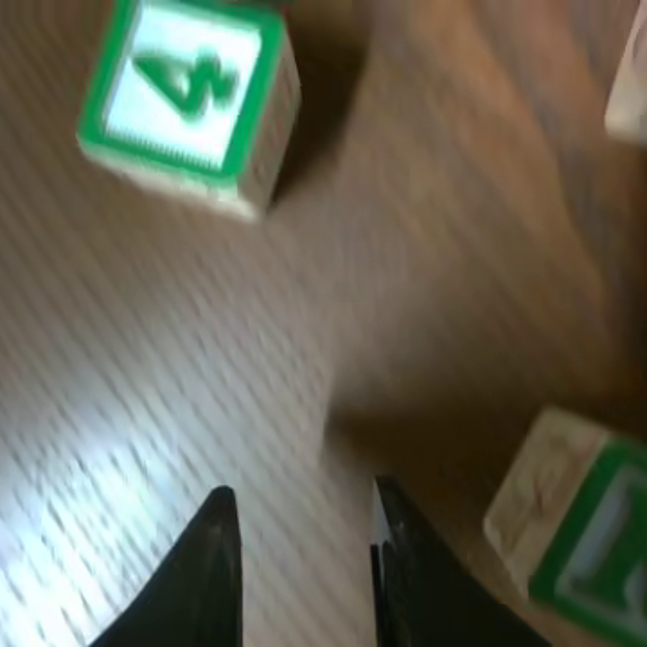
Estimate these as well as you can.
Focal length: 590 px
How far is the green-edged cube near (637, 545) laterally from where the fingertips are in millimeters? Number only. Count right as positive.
54

